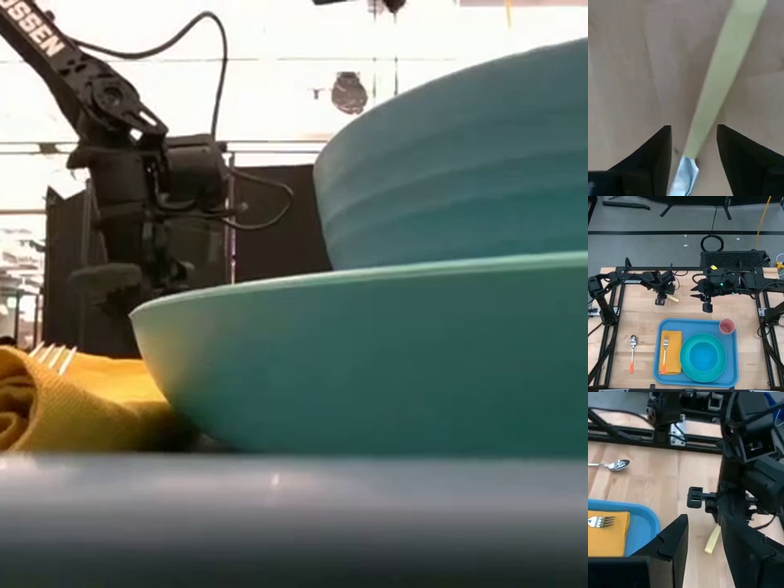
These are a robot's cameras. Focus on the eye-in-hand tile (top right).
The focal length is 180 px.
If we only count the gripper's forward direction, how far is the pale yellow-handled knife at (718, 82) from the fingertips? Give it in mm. 7 mm in the pointing direction.
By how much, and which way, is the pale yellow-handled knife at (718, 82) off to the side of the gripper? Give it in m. Probably 0.015 m to the right.
